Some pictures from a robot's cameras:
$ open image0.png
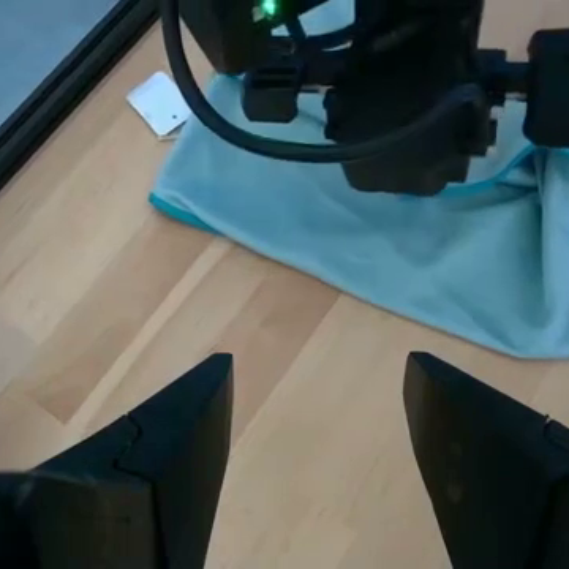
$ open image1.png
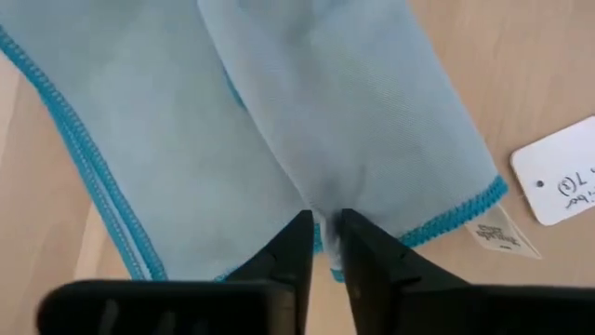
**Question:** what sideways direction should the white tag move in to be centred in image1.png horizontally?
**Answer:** left

